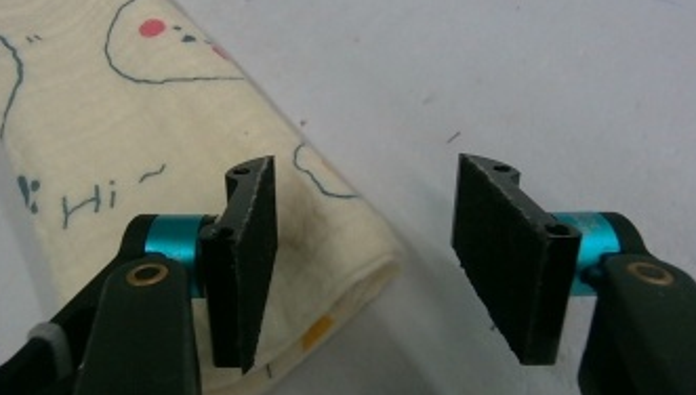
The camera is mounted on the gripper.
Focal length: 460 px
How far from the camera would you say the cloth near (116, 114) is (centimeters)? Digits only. 12.4
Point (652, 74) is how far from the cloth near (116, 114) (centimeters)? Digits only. 14.7
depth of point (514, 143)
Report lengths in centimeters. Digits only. 12.3
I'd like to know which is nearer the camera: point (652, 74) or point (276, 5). point (652, 74)
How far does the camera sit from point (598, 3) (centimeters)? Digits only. 13.9
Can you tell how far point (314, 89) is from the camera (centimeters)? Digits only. 14.2
